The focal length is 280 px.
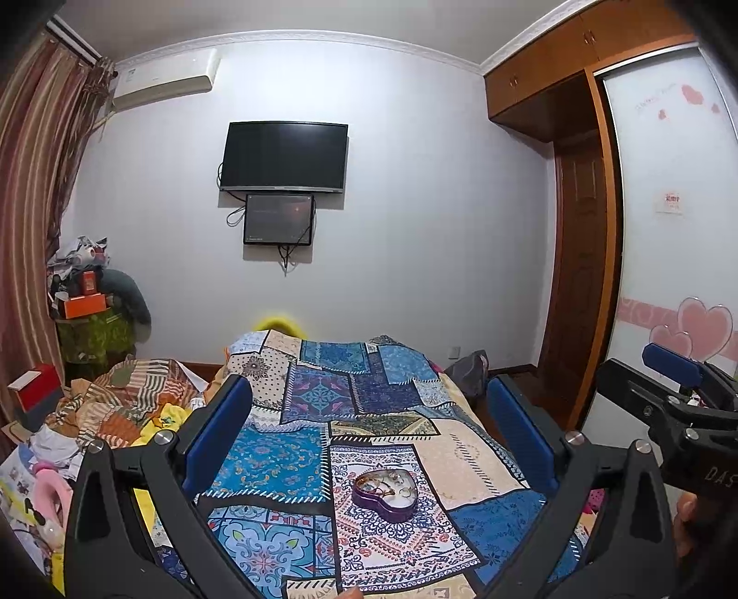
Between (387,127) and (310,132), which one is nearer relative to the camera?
(310,132)

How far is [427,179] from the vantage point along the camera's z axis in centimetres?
168.9

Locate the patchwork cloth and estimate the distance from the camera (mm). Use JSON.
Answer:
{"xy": [295, 457], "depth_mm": 462}

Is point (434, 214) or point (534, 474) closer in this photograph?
point (534, 474)

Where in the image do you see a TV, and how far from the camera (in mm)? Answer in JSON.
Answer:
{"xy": [284, 157], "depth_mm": 1414}

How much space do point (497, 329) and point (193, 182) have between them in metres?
2.343

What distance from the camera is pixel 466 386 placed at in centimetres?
162.1

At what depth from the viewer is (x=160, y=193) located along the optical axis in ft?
4.357

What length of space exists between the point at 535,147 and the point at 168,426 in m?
2.792

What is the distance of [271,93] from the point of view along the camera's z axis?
4.513 ft

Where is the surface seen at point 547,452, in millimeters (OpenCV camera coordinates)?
(55, 48, 65)

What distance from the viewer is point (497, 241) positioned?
1876 mm

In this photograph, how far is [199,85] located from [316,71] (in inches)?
30.94

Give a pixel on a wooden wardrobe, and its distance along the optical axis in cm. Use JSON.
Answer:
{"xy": [591, 230], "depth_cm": 151.8}

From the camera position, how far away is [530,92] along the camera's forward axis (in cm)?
121.0

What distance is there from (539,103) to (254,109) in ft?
5.939

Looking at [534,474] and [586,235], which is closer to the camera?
[534,474]

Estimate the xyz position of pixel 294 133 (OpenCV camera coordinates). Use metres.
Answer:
(-0.432, -0.940, 1.400)

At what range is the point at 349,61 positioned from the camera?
4.689ft

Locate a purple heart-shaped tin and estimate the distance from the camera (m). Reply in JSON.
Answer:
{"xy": [386, 492], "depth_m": 0.345}

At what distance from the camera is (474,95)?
1650 millimetres
